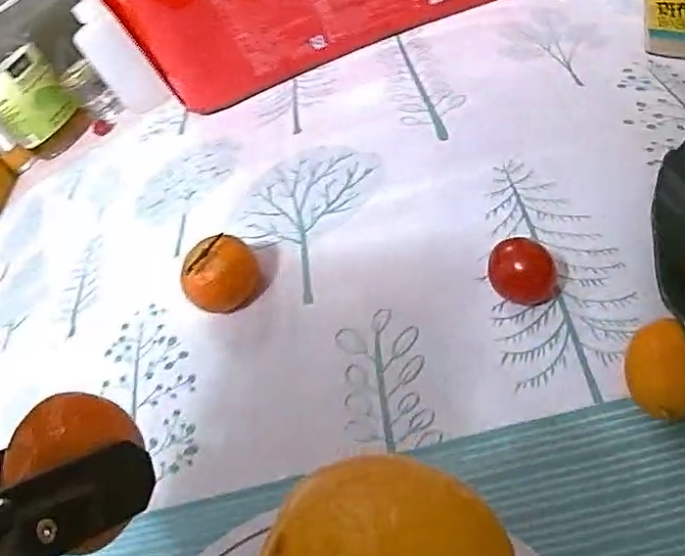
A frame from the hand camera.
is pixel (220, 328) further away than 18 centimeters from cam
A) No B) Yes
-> B
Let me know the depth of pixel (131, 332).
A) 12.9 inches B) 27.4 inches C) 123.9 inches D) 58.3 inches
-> A
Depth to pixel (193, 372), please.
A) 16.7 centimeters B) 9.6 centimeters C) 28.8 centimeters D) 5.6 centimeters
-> C
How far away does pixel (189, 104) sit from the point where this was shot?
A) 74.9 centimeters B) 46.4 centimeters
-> B
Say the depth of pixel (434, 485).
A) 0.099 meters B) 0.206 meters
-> A
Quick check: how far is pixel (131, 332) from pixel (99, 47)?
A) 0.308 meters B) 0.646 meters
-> A
